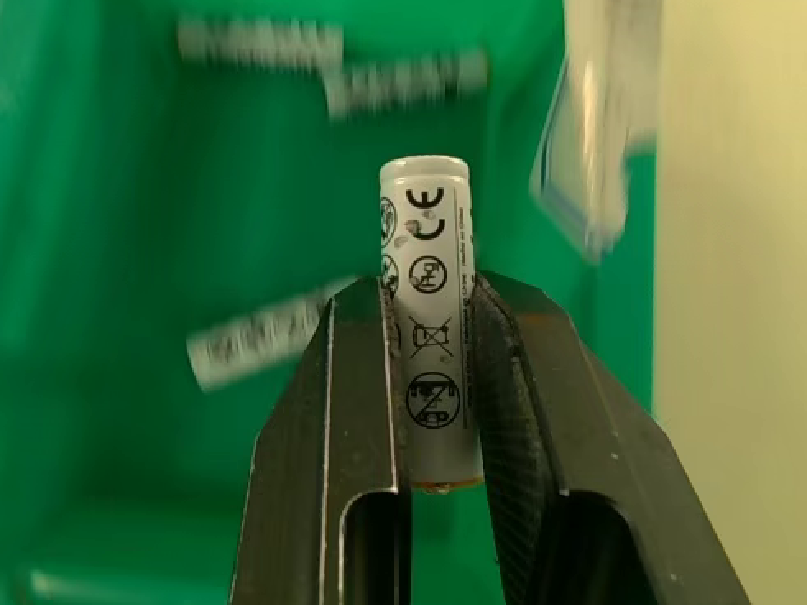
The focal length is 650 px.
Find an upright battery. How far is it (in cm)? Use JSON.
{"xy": [426, 308], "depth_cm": 8.8}
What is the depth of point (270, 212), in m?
0.180
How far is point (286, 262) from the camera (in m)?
0.176
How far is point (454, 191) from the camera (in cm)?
9.5
